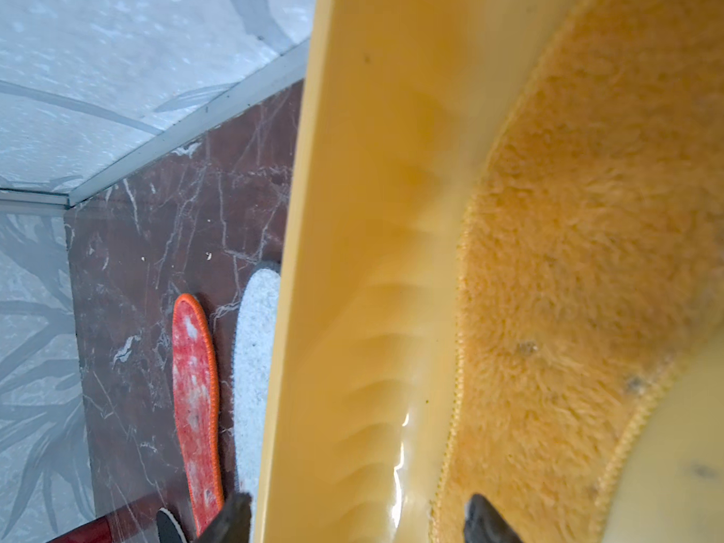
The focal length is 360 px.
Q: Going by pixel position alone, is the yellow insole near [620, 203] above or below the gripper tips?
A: Above
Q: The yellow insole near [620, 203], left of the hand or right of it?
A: Right
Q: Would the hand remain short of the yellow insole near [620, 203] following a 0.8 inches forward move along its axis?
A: Yes
